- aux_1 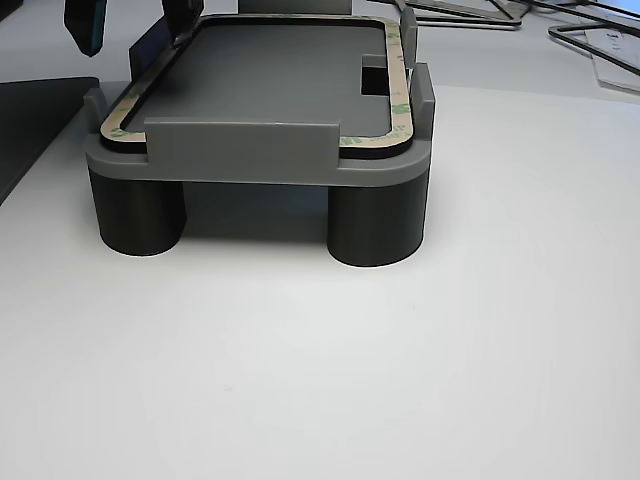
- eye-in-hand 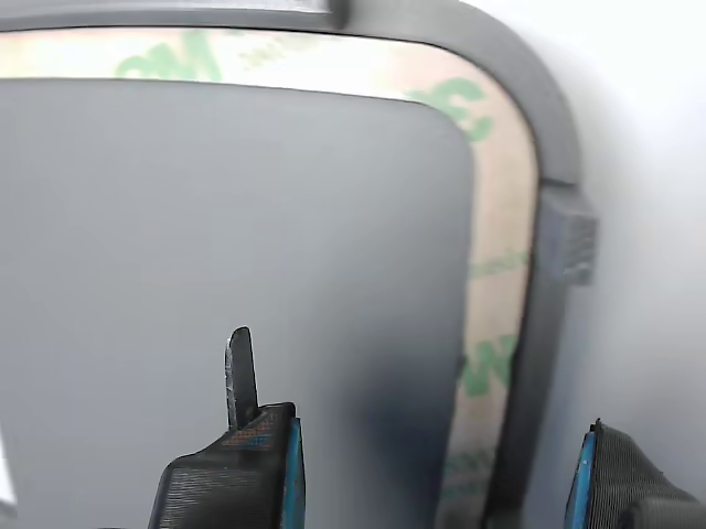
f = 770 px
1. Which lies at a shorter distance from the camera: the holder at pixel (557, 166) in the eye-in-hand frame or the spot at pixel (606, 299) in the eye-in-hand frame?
The holder at pixel (557, 166) in the eye-in-hand frame.
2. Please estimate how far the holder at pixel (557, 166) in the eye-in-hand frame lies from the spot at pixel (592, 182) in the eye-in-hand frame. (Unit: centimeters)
Around 4.4 centimeters.
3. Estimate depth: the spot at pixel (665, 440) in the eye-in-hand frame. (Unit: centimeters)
Around 20.2 centimeters.
